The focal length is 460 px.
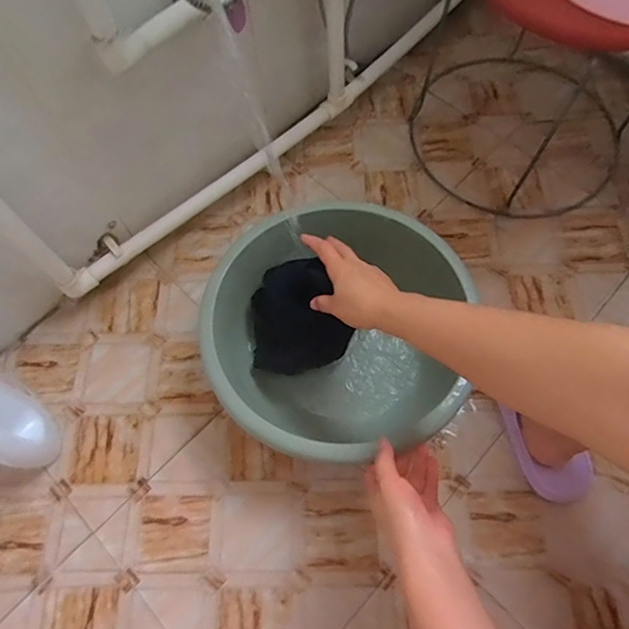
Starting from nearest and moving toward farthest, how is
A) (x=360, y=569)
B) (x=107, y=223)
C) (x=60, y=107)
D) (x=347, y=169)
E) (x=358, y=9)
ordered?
(x=60, y=107) → (x=360, y=569) → (x=107, y=223) → (x=347, y=169) → (x=358, y=9)

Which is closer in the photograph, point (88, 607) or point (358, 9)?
point (88, 607)

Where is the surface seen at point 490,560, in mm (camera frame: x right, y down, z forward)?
(219, 305, 580)

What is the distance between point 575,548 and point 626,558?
0.203ft

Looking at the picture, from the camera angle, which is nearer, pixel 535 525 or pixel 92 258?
pixel 535 525

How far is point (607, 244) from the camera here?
74.2 centimetres

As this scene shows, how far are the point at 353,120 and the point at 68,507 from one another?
2.492 ft

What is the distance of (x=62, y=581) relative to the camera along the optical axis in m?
0.57

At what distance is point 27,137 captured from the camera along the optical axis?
52.4 centimetres

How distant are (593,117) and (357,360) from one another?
2.049 ft

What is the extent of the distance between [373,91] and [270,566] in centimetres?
80.2

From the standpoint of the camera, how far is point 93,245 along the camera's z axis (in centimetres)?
68.7

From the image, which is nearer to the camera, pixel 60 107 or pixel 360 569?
pixel 60 107

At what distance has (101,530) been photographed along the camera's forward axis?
1.958ft

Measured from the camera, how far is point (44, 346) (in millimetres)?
684

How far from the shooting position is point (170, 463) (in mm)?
625

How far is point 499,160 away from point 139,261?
63.8 cm

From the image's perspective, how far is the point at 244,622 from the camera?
0.56 metres

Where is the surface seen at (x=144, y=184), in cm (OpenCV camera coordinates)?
(-24.9, -19.1, 67.6)

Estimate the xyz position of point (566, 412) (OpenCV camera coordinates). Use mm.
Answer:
(170, 66, 315)

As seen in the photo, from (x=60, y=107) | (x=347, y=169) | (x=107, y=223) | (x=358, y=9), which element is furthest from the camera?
(x=358, y=9)

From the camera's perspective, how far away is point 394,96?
871 millimetres

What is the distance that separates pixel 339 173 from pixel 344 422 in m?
0.42
